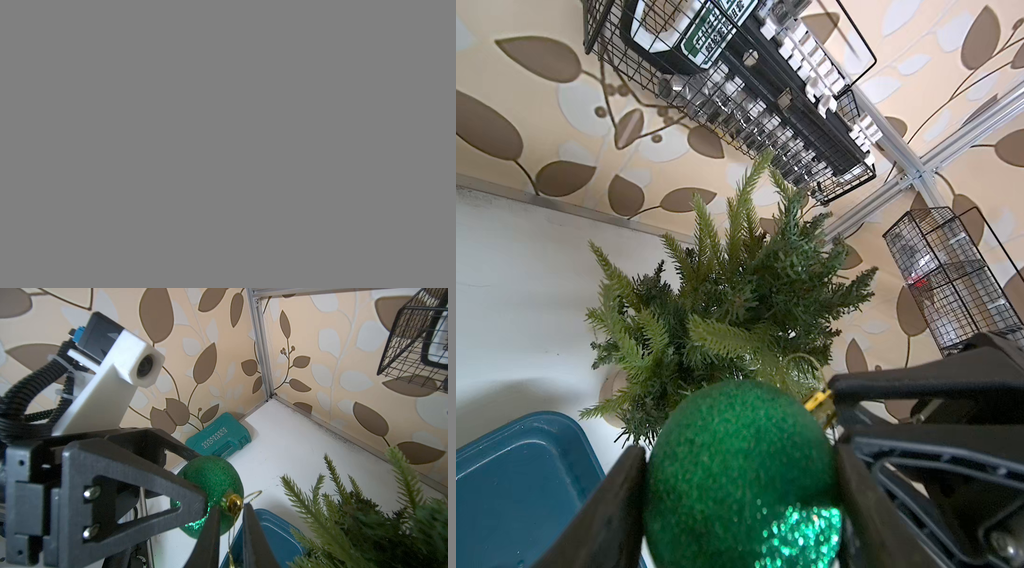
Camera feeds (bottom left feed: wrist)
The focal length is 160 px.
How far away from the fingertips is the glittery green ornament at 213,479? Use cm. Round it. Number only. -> 2
